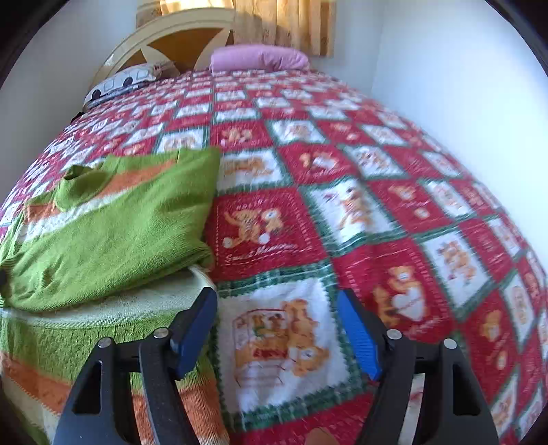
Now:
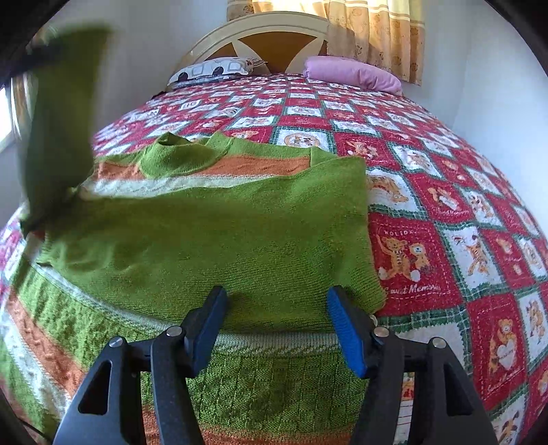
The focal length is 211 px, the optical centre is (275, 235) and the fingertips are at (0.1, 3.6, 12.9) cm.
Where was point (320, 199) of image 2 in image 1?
[164, 192]
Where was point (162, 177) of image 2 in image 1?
[71, 208]
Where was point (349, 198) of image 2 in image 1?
[187, 183]
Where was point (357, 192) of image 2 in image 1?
[197, 178]
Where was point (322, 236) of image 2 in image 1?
[156, 221]
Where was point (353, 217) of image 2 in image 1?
[186, 199]
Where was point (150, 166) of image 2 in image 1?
[62, 200]
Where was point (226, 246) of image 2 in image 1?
[105, 247]
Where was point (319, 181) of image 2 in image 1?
[168, 178]
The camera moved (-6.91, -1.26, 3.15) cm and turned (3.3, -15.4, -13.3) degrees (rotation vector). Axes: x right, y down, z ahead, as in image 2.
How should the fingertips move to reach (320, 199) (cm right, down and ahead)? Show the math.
Same point in image 1: (164, 192)
Lens distortion: too large to triangulate
Depth ~ 16.1 cm
Right of the camera = (x - centre x) * depth / focal length = (320 - 275) * 16.1 / 211 = 3.4 cm
Down from the camera = (y - centre y) * depth / focal length = (199 - 235) * 16.1 / 211 = -2.7 cm
Offset = (right, down, depth) - fingertips = (3.4, -2.7, 16.1) - (0.1, 3.6, 12.9) = (3.3, -6.3, 3.2) cm
Is that point where the fingertips would close? no
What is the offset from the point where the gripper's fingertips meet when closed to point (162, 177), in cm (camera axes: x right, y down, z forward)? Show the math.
Same point in image 1: (71, 208)
Lens distortion: too large to triangulate
Depth ~ 21.7 cm
Right of the camera ~ -13.4 cm
Down from the camera ~ -6.9 cm
Offset = (right, down, depth) - fingertips = (-13.4, -6.9, 21.7) - (0.1, 3.6, 12.9) = (-13.5, -10.5, 8.8) cm
Is that point where the fingertips would close? no
